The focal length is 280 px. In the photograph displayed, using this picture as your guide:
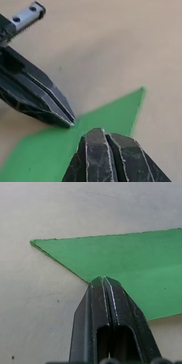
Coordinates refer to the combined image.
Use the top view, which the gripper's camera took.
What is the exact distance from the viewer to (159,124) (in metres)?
0.174

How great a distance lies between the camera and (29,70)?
0.669 ft

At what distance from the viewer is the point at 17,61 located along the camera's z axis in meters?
0.205

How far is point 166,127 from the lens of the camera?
0.172m

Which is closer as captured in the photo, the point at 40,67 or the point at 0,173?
the point at 0,173

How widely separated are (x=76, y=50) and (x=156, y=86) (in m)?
0.079

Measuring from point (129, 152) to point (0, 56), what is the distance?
0.155 meters

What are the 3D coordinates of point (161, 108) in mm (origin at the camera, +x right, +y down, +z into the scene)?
(46, 12, 183)

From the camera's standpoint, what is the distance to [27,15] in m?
0.204

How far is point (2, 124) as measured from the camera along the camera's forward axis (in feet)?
0.657

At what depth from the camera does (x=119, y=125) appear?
0.587ft

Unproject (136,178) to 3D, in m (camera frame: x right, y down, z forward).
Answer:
(0.011, 0.022, 0.067)

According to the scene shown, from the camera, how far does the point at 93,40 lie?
243mm

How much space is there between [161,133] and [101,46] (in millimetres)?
98

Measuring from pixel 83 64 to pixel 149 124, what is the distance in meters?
0.078

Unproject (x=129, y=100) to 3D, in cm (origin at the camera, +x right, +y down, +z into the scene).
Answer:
(2.7, 0.7, 19.2)

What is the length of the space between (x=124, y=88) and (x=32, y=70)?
6.9 centimetres

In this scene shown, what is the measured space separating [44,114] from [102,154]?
0.414 ft

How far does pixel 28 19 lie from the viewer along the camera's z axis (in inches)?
7.99
